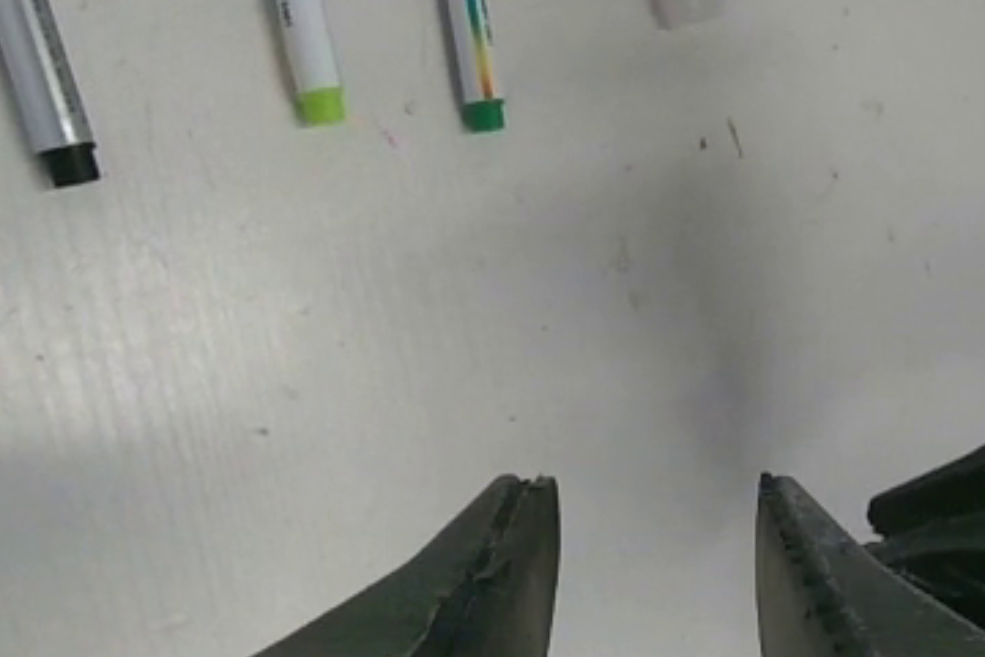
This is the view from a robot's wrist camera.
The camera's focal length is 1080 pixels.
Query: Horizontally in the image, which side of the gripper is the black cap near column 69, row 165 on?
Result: left
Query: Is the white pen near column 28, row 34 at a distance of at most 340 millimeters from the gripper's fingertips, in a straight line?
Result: yep
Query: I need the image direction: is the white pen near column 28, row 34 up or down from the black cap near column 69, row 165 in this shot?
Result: up
